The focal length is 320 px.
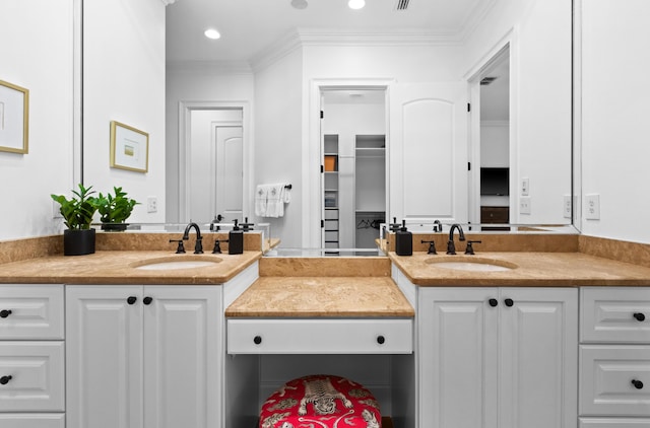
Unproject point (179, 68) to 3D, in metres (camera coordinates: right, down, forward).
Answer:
(-0.78, -0.78, 1.70)

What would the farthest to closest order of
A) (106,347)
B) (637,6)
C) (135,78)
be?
(135,78) → (637,6) → (106,347)

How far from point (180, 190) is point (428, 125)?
55.2 inches

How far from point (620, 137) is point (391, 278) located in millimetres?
1202

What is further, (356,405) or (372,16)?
(372,16)

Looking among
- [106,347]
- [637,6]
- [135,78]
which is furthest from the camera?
[135,78]

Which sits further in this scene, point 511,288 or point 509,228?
point 509,228

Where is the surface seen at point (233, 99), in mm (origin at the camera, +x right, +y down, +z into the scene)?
(-475, -591, 1634)

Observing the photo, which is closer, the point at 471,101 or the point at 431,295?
the point at 431,295

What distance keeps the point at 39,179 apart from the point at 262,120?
3.64 ft

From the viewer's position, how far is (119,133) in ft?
5.83

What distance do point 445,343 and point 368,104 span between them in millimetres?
1262

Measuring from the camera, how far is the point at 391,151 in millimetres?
1773

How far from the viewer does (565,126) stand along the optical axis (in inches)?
66.1

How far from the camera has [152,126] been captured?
1754 millimetres

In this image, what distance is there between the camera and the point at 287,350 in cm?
113

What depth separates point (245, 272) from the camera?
1.39 meters

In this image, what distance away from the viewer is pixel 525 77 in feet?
5.51

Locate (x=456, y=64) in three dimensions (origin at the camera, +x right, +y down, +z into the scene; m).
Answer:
(0.72, -0.82, 1.73)

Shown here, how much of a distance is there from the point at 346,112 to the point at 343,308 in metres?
1.08

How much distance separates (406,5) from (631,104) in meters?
1.17

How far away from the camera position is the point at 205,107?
1652mm

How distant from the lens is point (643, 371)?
41.9 inches
